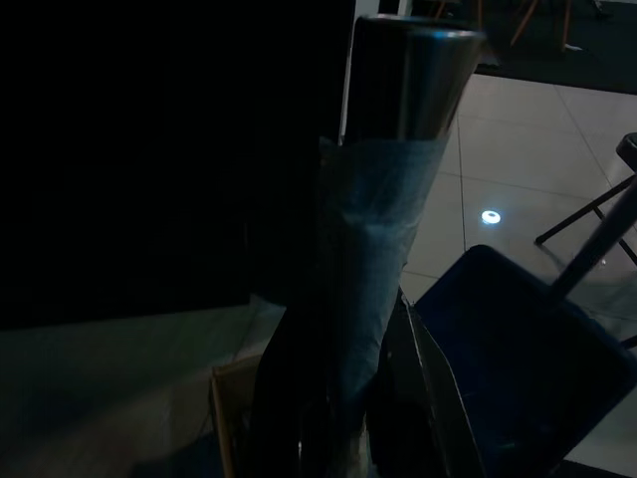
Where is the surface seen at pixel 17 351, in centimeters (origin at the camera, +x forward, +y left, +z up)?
(85.9, 64.6, -23.8)

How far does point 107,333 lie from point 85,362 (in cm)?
7.6

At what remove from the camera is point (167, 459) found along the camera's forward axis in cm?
74.2

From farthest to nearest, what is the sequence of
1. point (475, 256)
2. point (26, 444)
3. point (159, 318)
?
point (159, 318) → point (26, 444) → point (475, 256)

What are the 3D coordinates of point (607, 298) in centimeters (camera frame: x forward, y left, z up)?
(105.7, -78.2, -15.3)

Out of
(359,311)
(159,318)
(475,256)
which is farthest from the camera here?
(159,318)

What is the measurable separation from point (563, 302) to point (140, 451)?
760mm

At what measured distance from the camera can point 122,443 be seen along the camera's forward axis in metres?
0.757

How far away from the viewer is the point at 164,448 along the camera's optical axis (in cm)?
75.1

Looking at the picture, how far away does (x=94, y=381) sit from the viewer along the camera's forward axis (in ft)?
2.699

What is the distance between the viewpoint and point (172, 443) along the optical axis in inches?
29.81

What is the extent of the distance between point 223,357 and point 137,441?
221mm

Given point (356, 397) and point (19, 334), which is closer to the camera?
point (356, 397)

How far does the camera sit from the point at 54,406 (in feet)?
2.598

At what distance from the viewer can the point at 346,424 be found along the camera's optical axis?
0.071 m

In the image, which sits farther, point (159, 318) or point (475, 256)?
point (159, 318)

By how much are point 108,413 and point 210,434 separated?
0.209 m

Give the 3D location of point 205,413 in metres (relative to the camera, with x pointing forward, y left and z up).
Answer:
(0.791, 0.221, -0.344)

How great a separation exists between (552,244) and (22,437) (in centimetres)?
141.1

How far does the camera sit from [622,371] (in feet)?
1.418

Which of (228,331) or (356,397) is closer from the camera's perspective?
(356,397)

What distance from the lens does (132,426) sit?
2.535 ft

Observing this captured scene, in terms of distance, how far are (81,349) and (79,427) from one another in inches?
6.59
